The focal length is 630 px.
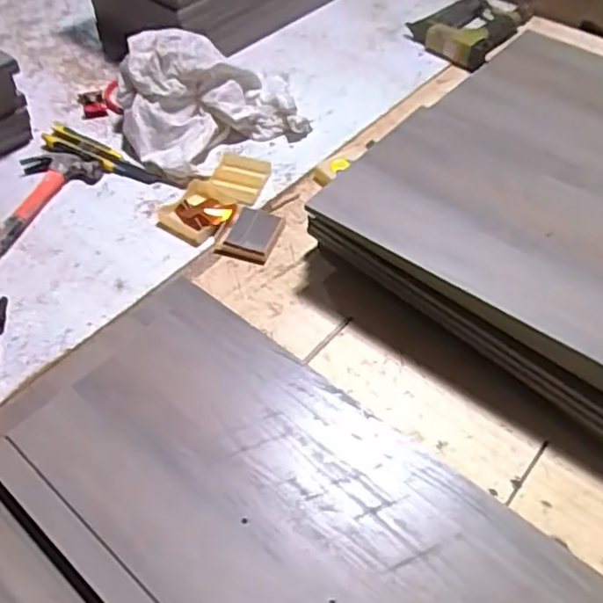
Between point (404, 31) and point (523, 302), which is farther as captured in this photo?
point (404, 31)

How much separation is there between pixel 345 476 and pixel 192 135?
0.490 m

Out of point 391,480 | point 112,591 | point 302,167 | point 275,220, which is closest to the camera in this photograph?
point 112,591

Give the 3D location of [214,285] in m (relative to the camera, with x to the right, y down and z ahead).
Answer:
(-0.098, -0.018, 0.707)

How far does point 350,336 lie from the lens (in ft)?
2.207

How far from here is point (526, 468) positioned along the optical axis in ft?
1.895

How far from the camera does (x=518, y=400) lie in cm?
61.0

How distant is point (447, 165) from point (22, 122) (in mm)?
547

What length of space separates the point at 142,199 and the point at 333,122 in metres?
0.317

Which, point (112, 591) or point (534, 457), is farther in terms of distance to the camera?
point (534, 457)

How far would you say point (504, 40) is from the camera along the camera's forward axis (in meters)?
1.037

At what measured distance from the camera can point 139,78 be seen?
81.4cm

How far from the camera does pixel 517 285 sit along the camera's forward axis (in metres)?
0.587

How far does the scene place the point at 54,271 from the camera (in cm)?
71.3

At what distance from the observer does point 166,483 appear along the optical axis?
54.2cm

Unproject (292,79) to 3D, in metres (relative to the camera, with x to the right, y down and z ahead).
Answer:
(-0.014, -0.329, 0.930)

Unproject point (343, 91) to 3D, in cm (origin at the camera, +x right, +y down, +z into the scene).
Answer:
(6.3, -31.4, 93.9)

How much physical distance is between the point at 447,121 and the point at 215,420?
458mm

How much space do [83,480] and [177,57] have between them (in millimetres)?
532

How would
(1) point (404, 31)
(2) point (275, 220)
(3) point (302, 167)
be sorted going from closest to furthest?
(2) point (275, 220) < (3) point (302, 167) < (1) point (404, 31)

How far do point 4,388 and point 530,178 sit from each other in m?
0.587

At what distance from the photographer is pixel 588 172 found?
707mm

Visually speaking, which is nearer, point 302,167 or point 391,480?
point 391,480
